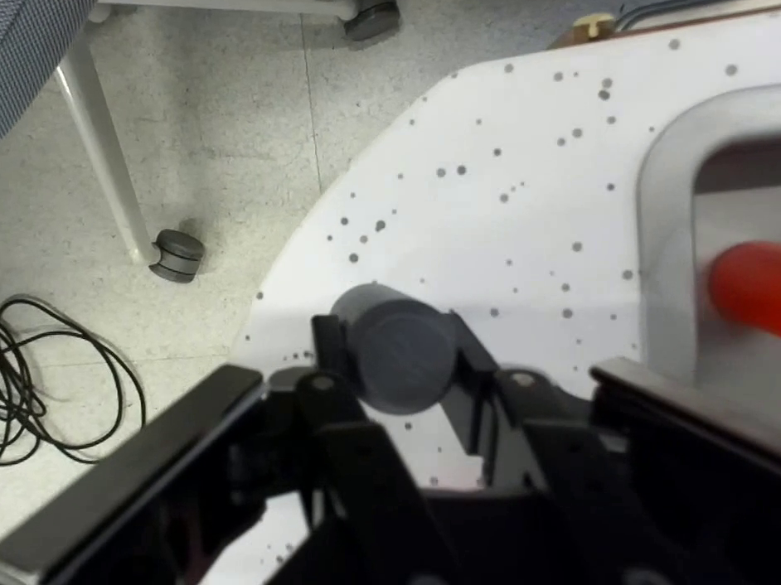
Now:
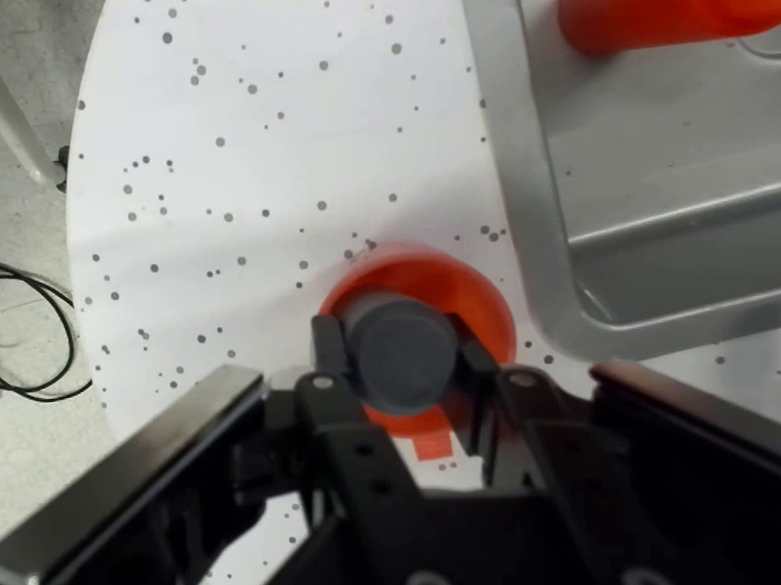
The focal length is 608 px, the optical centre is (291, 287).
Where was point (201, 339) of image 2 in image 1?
hidden
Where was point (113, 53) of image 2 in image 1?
[298, 267]
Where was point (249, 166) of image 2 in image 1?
hidden
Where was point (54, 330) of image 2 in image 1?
[106, 394]
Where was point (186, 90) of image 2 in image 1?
hidden
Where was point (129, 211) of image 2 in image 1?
hidden
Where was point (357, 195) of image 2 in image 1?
hidden
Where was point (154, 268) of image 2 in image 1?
hidden
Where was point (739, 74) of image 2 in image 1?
out of view
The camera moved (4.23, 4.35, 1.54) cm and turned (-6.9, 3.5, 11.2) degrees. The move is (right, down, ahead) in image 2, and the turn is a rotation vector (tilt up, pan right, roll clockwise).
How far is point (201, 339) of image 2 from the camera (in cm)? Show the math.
Same point in image 1: hidden, so can't triangulate
Depth by eye ≈ 21.8 cm
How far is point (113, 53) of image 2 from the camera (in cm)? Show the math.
Same point in image 1: (298, 267)
Lens distortion: small
With the camera's turn undone = (298, 267) rotated by (6.9, -3.5, -11.2) degrees = (250, 196)
Disparity in y = 196 − 53 = 143 px
Pixels from centre = 196 − 287 = -91 px
Depth = (focal length × move down − pixels from centre × move ahead) ÷ disparity = (608 × 4.35 − (-91) × 1.54) ÷ 143 = (2644.8 − (-140.14)) ÷ 143 = 2784.94 ÷ 143 = 19.5 cm
